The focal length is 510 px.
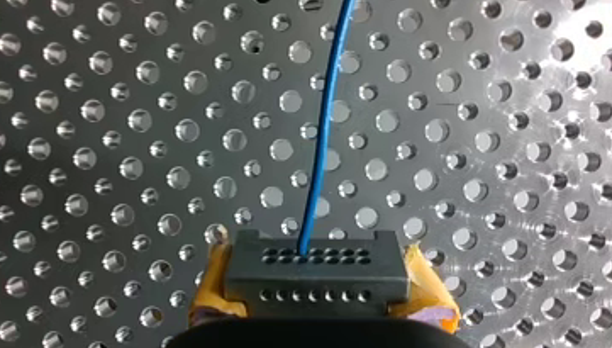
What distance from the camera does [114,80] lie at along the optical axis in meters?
0.21

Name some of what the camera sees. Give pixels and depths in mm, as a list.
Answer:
- dark connector [316, 282]: 114 mm

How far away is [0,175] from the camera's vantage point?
218 mm

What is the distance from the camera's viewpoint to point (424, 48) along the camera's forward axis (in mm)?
208

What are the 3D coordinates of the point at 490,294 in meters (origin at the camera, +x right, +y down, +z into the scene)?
(0.075, 0.049, 0.207)

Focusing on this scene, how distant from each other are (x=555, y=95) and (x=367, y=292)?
13.5cm

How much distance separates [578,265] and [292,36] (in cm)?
14.7

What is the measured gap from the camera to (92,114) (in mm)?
215

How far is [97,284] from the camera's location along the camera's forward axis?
217mm

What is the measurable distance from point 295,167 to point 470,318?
0.312 feet

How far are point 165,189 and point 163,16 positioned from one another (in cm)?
7.1

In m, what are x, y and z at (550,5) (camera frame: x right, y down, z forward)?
(0.095, -0.065, 0.202)

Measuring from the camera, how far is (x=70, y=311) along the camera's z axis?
0.22 meters

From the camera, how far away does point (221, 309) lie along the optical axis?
0.12m

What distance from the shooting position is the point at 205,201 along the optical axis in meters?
0.21
